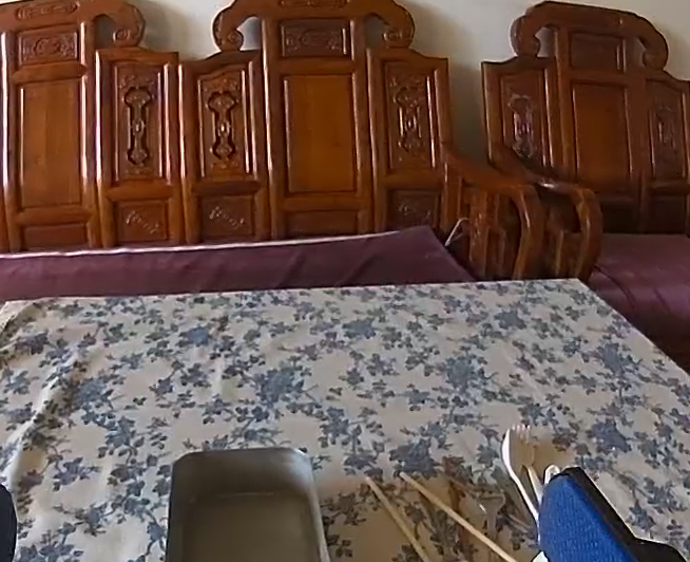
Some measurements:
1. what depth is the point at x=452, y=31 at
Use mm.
1671 millimetres.
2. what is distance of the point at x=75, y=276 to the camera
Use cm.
139.0 centimetres.
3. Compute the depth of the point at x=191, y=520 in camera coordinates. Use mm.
538 millimetres.
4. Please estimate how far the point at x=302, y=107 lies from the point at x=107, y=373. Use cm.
102.9 centimetres.
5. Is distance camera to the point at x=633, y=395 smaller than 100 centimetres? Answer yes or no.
Yes.
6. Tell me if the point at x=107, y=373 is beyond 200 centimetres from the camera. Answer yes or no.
No.
